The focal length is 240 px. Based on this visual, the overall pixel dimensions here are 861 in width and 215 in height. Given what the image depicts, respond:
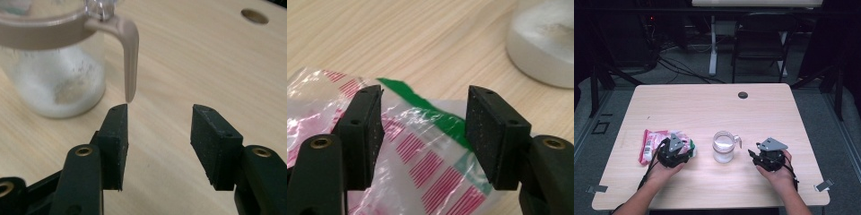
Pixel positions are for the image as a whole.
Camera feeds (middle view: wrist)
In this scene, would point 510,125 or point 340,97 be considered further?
point 340,97

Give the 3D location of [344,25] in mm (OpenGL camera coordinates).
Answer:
(-84, 80, -222)

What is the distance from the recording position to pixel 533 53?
0.539ft

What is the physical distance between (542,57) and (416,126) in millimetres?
99

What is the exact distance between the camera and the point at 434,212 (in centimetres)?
9.8

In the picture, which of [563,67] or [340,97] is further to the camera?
[563,67]

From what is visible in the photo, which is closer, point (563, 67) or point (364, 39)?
point (563, 67)

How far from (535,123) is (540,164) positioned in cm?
9.9

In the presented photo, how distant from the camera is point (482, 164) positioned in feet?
0.339

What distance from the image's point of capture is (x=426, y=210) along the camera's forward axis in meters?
0.099

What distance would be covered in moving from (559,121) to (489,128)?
9.6 centimetres

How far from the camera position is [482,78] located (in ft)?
0.594

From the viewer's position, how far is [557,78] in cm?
16.4

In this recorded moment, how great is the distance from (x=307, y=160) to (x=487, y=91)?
7.3 centimetres

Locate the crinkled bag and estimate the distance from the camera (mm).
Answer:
(418, 158), 113 mm

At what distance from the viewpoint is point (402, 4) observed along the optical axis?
23.3 cm

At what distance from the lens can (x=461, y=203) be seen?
98 millimetres

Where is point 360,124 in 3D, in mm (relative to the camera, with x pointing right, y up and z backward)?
(-23, -6, -75)
